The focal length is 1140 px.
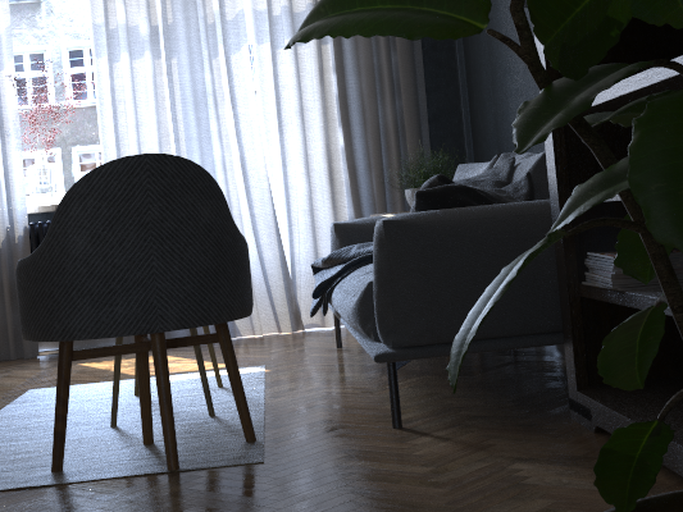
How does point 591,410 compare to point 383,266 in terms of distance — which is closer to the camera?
point 591,410

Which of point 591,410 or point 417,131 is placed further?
point 417,131

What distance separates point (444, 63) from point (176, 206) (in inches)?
155

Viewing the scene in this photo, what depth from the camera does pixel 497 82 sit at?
5566 mm

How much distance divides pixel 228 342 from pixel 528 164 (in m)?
1.16

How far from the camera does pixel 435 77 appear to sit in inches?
258

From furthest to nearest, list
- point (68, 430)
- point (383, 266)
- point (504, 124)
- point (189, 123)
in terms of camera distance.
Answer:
point (189, 123) > point (504, 124) > point (68, 430) > point (383, 266)

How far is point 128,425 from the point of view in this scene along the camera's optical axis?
3.67 m

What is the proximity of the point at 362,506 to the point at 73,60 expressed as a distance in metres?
4.84

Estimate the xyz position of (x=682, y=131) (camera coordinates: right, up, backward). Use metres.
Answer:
(0.24, 0.09, -0.79)

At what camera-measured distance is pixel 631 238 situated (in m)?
1.05

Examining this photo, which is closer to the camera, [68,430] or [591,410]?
[591,410]

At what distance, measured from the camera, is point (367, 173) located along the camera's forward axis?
6376 millimetres

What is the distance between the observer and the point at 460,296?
3.12 metres

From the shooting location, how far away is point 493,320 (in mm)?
3143

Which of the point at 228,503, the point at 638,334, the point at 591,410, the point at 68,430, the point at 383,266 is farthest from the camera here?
the point at 68,430

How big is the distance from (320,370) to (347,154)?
6.59 feet

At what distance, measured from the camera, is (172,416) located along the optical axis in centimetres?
293

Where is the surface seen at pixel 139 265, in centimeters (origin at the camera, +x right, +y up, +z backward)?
(-51, -2, -288)

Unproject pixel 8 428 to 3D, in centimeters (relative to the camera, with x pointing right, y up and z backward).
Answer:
(-112, -58, -385)

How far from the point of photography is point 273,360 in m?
5.10

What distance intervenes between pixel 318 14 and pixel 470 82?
5.30 metres

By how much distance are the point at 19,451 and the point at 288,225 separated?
3080 millimetres
